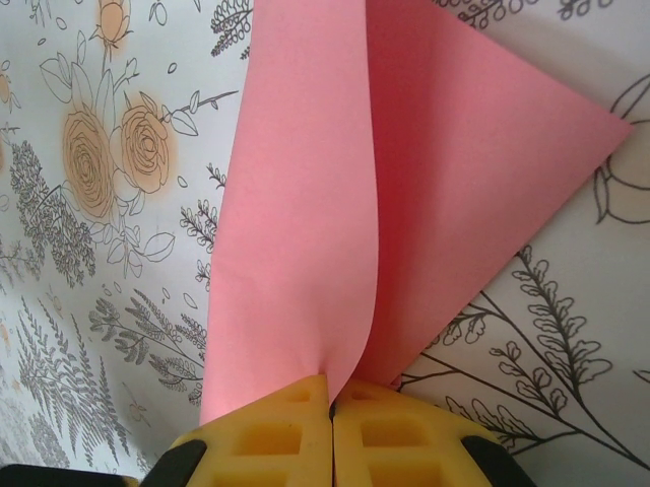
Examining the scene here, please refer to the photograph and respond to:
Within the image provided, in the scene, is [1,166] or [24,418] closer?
[1,166]

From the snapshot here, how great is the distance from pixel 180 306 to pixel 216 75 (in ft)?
0.237

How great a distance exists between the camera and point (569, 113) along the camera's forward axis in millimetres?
54

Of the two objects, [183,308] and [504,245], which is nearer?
[504,245]

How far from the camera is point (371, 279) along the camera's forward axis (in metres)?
0.077

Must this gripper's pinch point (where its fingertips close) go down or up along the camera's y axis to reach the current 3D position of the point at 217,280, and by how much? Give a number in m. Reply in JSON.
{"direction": "up", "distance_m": 0.026}

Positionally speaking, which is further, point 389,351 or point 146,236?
point 146,236

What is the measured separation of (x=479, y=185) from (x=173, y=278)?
0.099m

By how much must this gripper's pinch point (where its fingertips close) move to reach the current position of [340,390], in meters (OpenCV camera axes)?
(0.001, -0.006, -0.014)

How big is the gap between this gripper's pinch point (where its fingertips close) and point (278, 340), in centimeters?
1.8

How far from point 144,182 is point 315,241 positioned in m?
0.071

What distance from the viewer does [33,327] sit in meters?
0.232

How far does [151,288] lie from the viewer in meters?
0.136

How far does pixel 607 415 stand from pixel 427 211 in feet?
0.137

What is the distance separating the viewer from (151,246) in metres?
0.130

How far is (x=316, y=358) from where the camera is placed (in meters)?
0.089

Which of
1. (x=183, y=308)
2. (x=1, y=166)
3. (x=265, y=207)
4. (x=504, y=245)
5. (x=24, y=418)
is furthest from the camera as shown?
(x=24, y=418)

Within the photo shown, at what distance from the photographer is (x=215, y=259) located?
0.337ft

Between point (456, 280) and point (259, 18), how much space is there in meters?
0.065

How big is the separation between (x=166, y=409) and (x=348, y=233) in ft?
0.384

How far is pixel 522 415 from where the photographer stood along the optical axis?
6.8 cm

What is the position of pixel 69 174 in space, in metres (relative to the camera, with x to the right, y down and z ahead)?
(-0.102, -0.027, 0.155)

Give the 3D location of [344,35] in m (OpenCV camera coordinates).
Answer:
(0.003, -0.037, 0.069)

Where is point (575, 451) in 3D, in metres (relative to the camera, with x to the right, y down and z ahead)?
(0.040, 0.034, 0.064)

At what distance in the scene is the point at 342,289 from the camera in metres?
0.082

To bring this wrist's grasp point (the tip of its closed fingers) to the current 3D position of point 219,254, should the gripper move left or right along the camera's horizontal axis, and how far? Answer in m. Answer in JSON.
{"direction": "left", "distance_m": 0.029}

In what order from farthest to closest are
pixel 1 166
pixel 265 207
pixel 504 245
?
pixel 1 166, pixel 265 207, pixel 504 245
